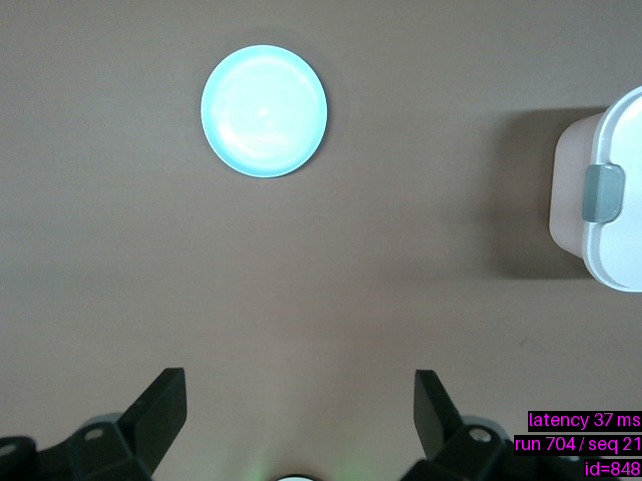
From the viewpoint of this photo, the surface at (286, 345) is 0.652m away.
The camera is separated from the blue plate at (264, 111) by 0.577m.
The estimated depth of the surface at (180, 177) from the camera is 0.605m.
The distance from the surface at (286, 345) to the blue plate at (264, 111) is 0.375m.
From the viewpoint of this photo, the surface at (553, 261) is 0.609m away.
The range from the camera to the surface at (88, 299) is 0.650m.
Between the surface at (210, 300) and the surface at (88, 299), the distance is 0.208m.
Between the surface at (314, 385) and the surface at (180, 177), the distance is 0.408m.
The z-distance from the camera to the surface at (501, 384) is 0.652m.
